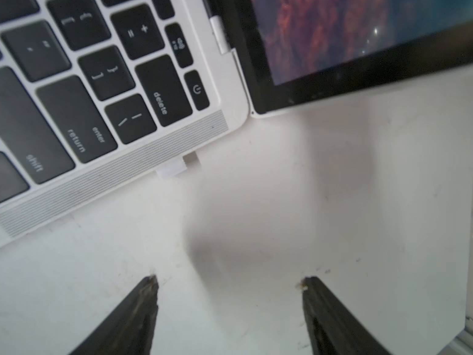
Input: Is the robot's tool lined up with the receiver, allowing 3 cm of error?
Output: no
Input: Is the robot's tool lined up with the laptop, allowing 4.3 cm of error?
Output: no
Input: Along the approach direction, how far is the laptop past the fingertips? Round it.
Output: For the fingertips to be even with the laptop, the arm must advance 3 cm.
